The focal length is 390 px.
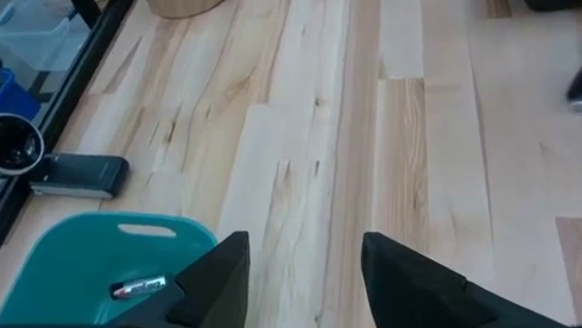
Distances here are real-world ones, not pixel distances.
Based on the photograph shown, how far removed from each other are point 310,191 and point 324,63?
158 millimetres

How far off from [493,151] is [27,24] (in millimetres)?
2478

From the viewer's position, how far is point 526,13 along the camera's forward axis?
1.340ft

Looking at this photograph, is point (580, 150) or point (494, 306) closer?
point (494, 306)

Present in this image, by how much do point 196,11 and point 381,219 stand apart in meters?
0.38

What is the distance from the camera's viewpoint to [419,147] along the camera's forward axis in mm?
341

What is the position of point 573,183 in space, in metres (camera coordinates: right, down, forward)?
(0.214, 0.015, 0.299)

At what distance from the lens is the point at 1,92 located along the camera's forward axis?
5.638 ft

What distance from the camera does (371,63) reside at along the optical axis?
1.347ft

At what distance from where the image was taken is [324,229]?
12.38 inches

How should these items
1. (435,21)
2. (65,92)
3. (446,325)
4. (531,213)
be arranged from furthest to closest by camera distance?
(65,92) → (435,21) → (531,213) → (446,325)

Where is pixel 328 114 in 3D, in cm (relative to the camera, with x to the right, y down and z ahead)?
(3.6, -4.8, 38.2)

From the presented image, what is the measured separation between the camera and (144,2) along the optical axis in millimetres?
566

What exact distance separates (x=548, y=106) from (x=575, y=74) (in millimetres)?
46

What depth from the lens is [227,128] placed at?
397 mm

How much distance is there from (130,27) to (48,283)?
389 millimetres

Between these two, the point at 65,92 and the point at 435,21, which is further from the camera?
the point at 65,92

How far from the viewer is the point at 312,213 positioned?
1.066ft

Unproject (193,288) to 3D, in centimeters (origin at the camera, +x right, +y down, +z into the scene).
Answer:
(-1.8, 2.3, 6.9)

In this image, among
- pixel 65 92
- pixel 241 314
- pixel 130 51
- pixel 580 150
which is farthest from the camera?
pixel 130 51

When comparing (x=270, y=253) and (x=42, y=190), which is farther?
(x=42, y=190)

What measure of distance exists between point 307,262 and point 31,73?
2.40m

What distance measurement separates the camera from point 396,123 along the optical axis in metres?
0.36
